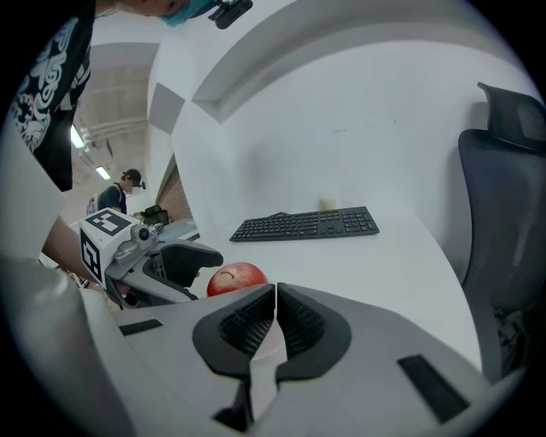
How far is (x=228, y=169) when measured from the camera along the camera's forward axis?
71.0 centimetres

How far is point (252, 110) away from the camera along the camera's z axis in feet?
1.627

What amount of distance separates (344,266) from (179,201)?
2.249 m

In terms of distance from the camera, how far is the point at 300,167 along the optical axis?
0.487 metres

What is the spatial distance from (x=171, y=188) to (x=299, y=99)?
233.7cm

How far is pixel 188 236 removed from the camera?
0.961m

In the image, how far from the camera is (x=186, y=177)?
0.743 meters

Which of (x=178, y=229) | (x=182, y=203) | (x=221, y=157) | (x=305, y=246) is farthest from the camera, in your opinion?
(x=182, y=203)

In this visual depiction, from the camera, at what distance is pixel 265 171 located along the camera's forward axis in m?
0.593

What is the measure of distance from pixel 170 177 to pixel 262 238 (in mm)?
2137

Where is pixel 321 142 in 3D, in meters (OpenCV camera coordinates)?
(0.163, -0.273, 0.404)

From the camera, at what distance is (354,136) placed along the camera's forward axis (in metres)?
0.335

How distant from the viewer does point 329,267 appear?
0.237 meters

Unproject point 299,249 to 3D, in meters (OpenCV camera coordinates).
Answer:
(0.061, 0.077, 0.318)

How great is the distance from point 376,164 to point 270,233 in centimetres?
40.4

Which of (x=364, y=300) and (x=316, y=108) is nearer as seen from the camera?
(x=364, y=300)

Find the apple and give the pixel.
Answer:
(236, 277)

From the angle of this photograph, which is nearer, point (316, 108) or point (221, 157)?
point (316, 108)
